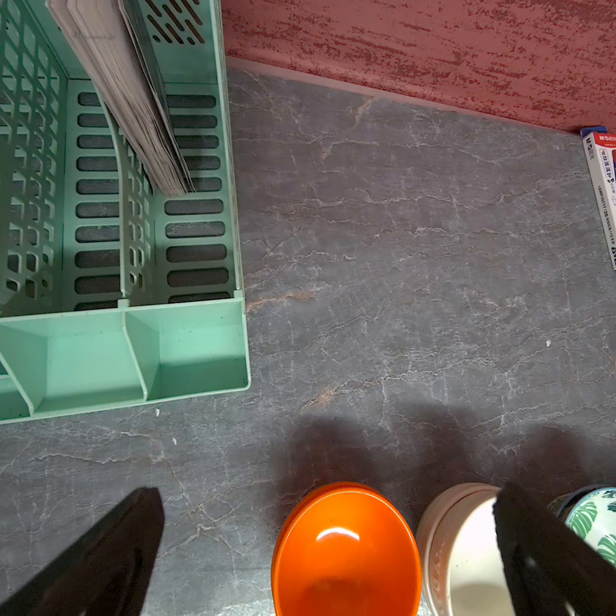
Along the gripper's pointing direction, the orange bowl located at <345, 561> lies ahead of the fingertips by 0.110 metres.
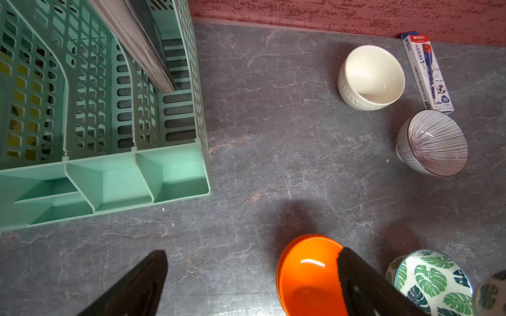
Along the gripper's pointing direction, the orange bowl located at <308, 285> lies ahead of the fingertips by 0.096 metres.
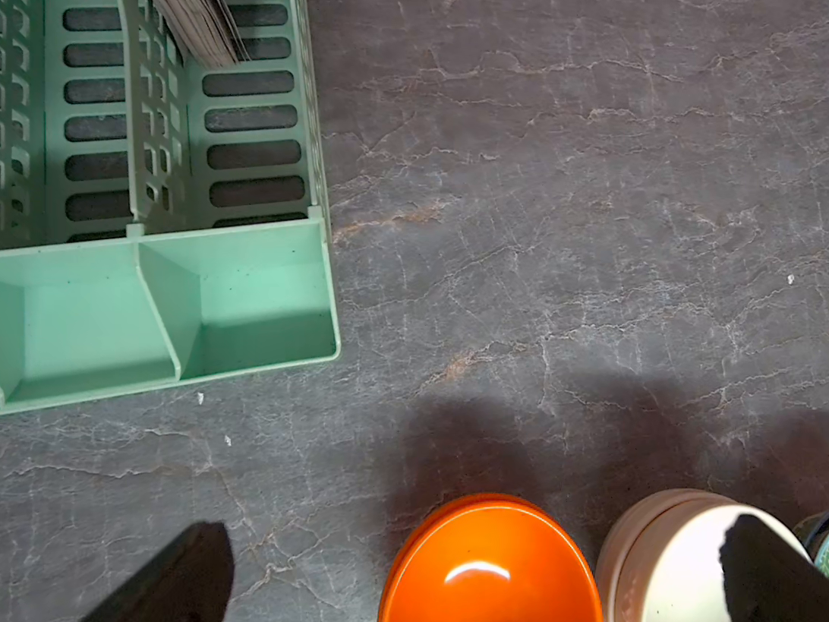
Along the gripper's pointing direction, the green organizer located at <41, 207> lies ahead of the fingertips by 0.216 metres.
